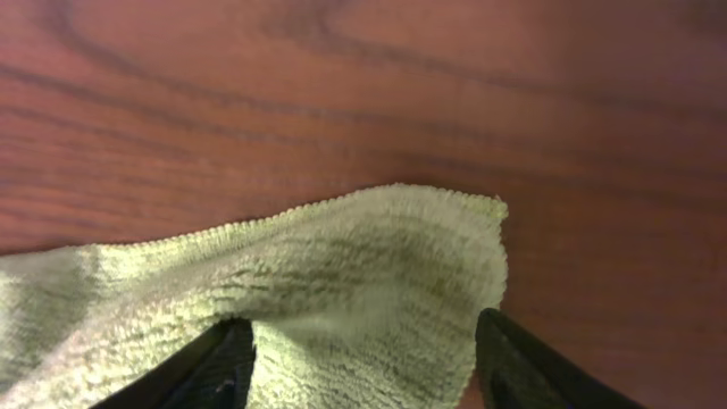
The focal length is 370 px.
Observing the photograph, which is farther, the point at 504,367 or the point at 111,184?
the point at 111,184

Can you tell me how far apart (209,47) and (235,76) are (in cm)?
1.7

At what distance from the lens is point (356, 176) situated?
12.6 centimetres

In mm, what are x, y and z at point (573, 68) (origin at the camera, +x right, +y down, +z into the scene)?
(71, -45, 121)

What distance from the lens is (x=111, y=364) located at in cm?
11.5

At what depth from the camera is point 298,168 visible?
12.9 centimetres

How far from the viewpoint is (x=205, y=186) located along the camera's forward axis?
133 mm

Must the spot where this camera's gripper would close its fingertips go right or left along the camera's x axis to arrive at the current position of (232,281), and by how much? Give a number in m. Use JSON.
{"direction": "left", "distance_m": 0.039}

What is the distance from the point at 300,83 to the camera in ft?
0.439

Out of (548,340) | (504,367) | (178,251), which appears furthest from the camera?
(178,251)

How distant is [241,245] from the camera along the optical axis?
0.416 ft

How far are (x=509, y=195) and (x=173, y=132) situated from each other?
12.2cm

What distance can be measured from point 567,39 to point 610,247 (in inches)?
2.76

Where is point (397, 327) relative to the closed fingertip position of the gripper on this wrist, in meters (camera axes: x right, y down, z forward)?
(0.012, 0.004, 0.020)

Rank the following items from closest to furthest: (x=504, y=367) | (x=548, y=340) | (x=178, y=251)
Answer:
(x=504, y=367), (x=548, y=340), (x=178, y=251)

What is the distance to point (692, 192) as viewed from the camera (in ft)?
0.364

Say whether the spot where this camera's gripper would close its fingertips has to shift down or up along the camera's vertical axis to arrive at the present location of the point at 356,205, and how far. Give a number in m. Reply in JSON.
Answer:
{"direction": "up", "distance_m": 0.034}

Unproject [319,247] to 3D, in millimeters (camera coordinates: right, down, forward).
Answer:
(-12, 14, 114)

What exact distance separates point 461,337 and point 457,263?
0.075 feet

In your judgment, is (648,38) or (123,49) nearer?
(648,38)

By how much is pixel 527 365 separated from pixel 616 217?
0.234 ft

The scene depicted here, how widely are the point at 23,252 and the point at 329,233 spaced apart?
4.75 inches

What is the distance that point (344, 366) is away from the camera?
0.381 ft

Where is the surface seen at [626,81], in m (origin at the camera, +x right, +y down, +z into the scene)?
(0.087, -0.040, 0.119)

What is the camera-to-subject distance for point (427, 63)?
12.9 cm

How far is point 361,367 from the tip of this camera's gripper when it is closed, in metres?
0.027

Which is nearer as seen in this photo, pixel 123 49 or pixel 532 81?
pixel 532 81
